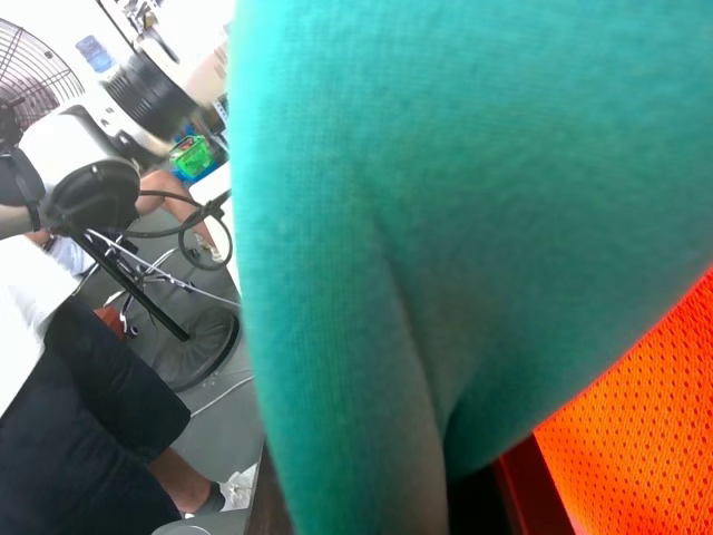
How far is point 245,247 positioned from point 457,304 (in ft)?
0.092

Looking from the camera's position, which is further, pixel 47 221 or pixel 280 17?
pixel 47 221

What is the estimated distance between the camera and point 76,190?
283mm

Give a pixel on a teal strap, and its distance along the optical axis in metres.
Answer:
[446,200], 0.054 metres

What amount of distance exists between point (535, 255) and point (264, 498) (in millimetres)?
49

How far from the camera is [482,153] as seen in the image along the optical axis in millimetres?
53

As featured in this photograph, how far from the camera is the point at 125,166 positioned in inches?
11.49

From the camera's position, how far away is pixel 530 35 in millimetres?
51

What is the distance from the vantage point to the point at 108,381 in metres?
0.701

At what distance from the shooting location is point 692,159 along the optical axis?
0.053 metres

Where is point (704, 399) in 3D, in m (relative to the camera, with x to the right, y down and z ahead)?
(0.153, 0.057, 0.187)

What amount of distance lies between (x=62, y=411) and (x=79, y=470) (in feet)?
0.251

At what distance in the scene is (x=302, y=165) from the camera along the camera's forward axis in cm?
5.3

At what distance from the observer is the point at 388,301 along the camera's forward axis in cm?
5.5

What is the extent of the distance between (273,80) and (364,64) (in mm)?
11

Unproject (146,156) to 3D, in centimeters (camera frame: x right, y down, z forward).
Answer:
(-14.0, -7.6, 29.9)

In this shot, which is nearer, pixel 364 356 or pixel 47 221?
pixel 364 356
